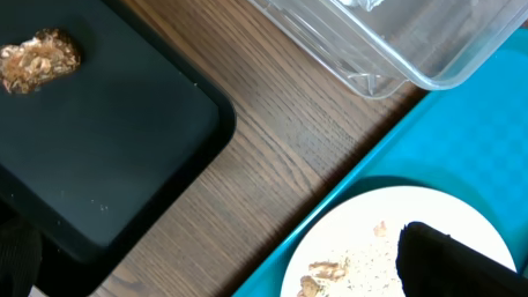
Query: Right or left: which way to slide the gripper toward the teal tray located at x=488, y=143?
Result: right
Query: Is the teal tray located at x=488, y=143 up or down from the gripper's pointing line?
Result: down
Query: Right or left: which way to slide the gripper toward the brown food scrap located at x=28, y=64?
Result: left
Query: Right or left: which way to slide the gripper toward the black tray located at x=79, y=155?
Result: left
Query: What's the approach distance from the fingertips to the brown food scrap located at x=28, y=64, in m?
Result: around 0.186 m
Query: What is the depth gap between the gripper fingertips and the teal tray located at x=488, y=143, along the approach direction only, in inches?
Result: around 7.6 in
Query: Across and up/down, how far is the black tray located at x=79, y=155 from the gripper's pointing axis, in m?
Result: left by 0.112 m, down by 0.095 m
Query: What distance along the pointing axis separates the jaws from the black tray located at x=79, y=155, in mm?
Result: around 177 mm
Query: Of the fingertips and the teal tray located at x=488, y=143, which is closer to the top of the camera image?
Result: the teal tray located at x=488, y=143
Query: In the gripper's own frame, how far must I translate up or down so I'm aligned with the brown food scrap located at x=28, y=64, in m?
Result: down by 0.022 m
